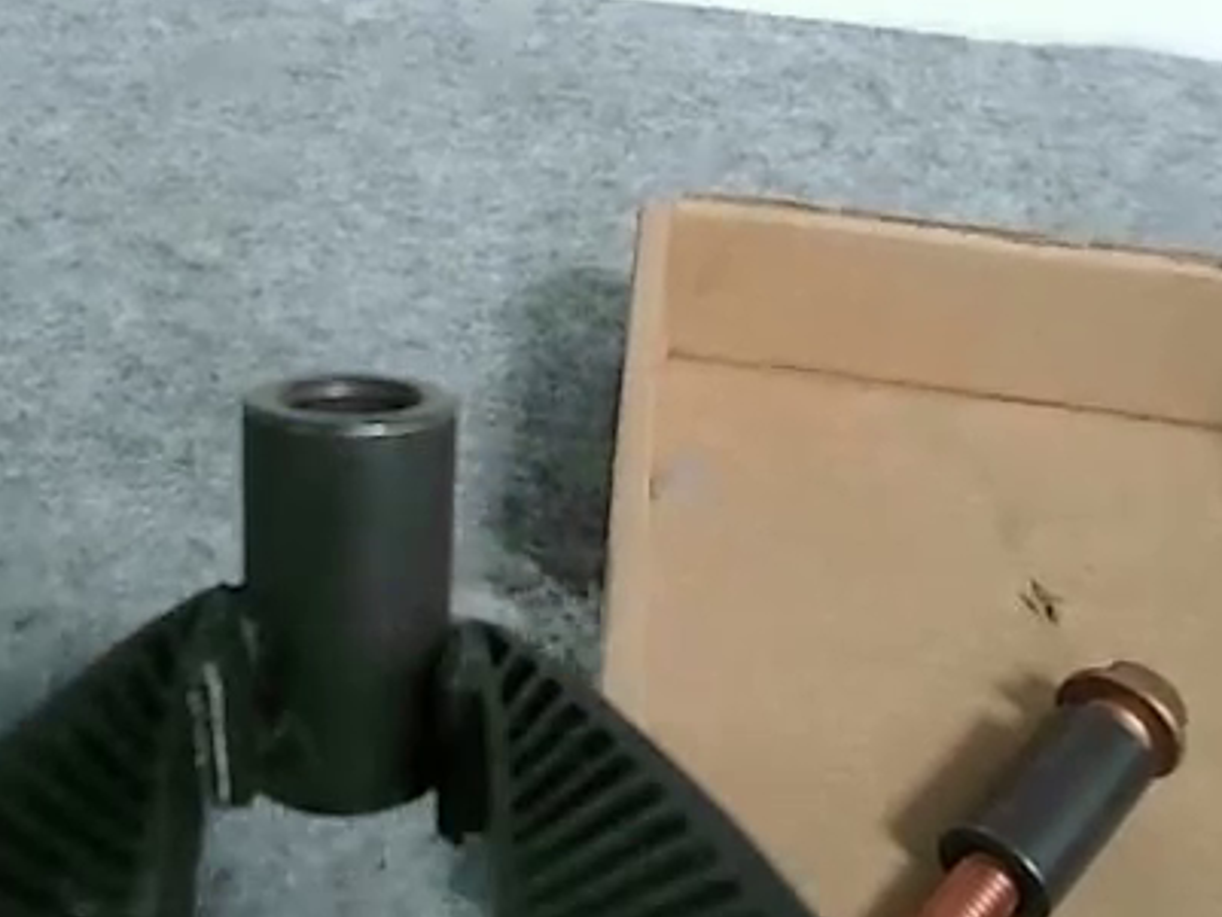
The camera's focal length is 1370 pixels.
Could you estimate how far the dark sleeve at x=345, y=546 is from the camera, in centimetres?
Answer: The dark sleeve at x=345, y=546 appears at a camera distance of 11.9 cm.
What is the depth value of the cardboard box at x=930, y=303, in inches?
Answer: The range from the camera to the cardboard box at x=930, y=303 is 11.4 in.
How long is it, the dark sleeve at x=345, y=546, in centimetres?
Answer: The real-world length of the dark sleeve at x=345, y=546 comes to approximately 4.0 cm.
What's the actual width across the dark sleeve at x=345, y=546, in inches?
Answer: The width of the dark sleeve at x=345, y=546 is 0.7 in.
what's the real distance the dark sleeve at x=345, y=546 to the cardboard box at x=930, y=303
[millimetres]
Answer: As the crow flies, the dark sleeve at x=345, y=546 to the cardboard box at x=930, y=303 is 208 mm.
